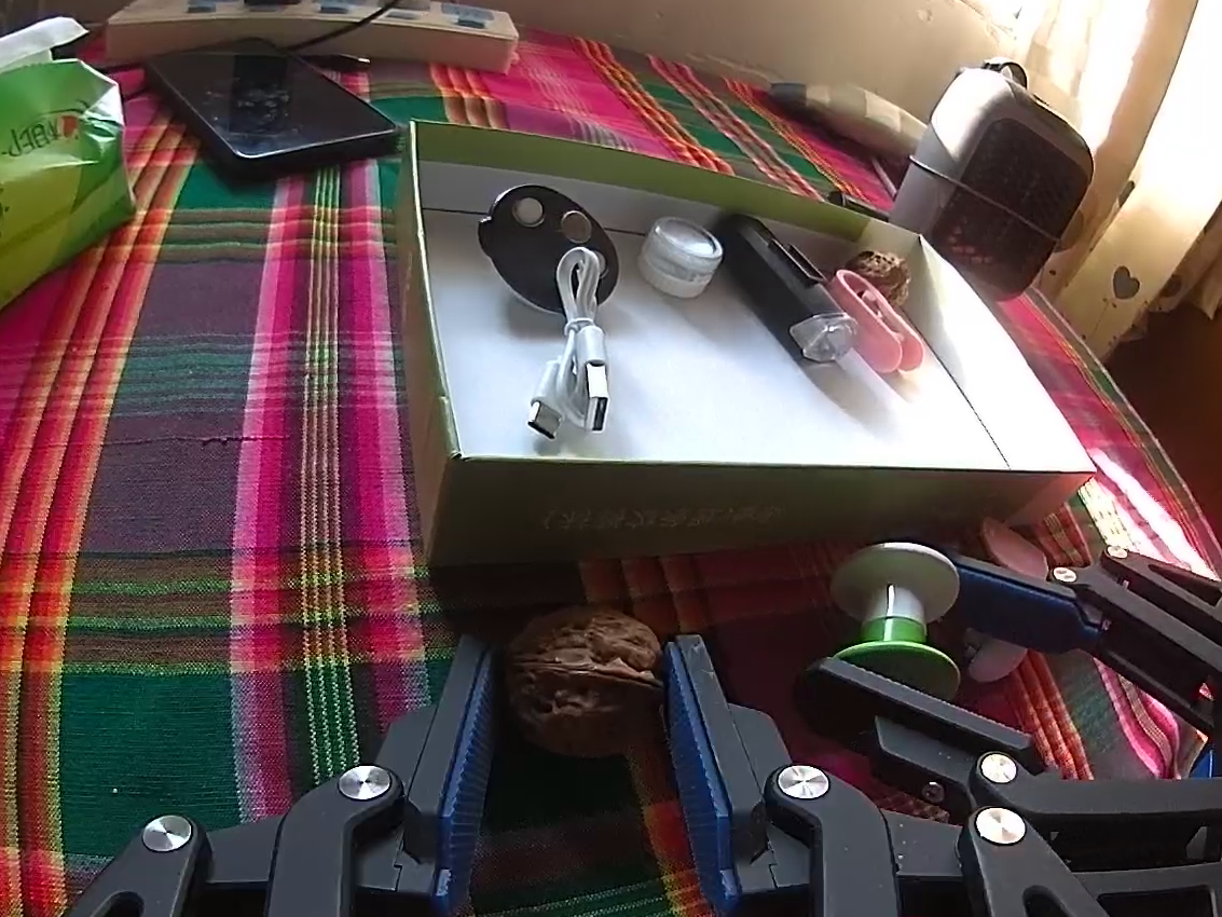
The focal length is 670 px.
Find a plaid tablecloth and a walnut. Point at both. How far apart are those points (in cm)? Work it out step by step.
Plaid tablecloth: pixel (37, 563), depth: about 10.8 cm
Walnut: pixel (579, 692), depth: about 11.1 cm
Difference in the image plane: about 11.8 cm
Depth difference = 11.1 - 10.8 = 0.3 cm
Straight-line distance = sqrt(difference in the image plane^2 + depth difference^2) = sqrt(11.8^2 + 0.3^2) = 11.8 cm
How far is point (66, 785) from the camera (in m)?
0.087
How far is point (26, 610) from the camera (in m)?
0.102
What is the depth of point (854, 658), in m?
0.131
